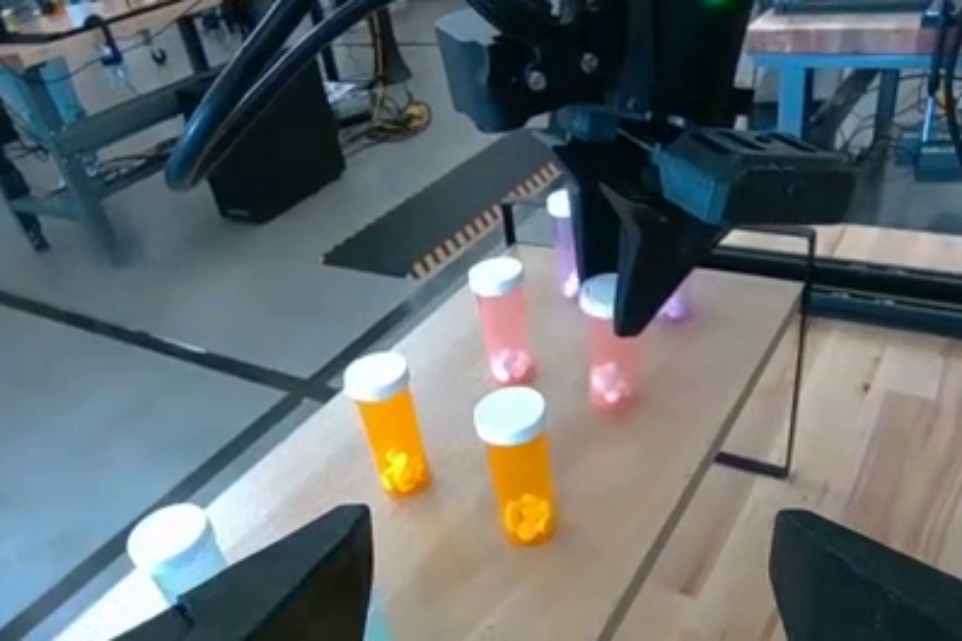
left or right from the gripper to the pink bottle seen at column 612, row 351 = Right.
left or right from the gripper to the white cap seen at column 508, row 412 = Left.
the pink bottle seen at column 612, row 351 approach depth from the fingertips = 260 millimetres.
